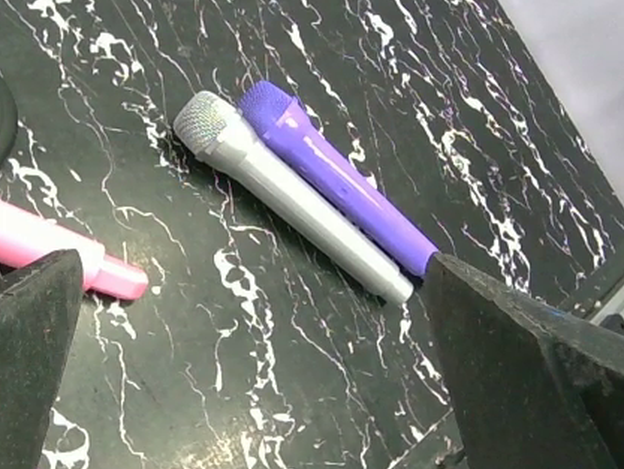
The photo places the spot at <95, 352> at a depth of 35.9 centimetres.
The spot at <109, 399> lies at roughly 35.6 centimetres from the camera.
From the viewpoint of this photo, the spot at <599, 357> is 8.6 centimetres away.
